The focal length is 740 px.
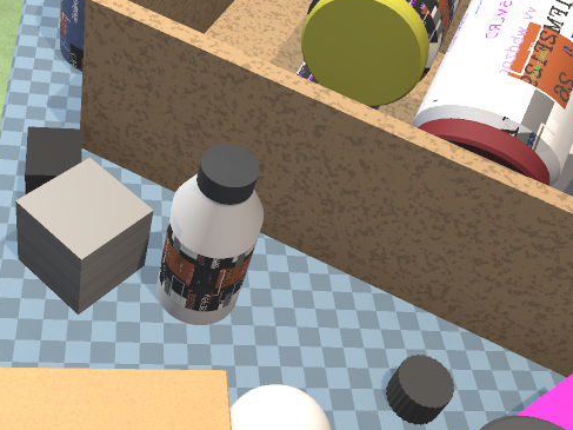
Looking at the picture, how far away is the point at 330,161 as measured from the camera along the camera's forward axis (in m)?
0.43

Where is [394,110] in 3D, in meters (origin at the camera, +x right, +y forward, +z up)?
(0.089, 0.607, 0.086)

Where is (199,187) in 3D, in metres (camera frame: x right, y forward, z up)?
(-0.044, 0.371, 0.014)

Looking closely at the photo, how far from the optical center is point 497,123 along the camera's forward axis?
1.316ft

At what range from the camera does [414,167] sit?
409 mm

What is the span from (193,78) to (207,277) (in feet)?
0.38

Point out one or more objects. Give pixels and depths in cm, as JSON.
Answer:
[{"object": "bottle", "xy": [211, 237], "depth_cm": 37.6}, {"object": "cap", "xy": [419, 389], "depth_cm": 41.7}, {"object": "jar", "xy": [387, 7], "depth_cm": 43.0}]

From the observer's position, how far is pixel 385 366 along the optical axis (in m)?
0.45

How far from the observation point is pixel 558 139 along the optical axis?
0.41m

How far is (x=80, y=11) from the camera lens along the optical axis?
506 mm

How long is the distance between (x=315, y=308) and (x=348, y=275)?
38mm

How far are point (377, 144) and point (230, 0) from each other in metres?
0.29

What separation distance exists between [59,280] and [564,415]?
0.948ft

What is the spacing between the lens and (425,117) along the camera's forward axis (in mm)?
430

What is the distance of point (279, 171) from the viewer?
17.65 inches
